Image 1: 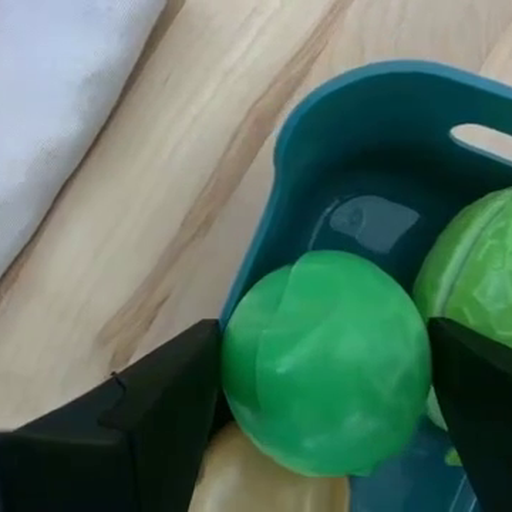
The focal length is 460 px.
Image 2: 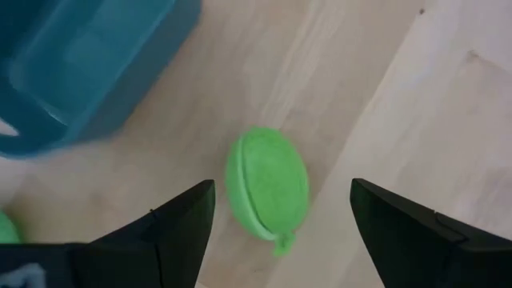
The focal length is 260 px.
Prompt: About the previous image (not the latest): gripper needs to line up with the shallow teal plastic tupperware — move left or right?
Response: Right

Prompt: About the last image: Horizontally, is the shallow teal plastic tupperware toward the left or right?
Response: Left

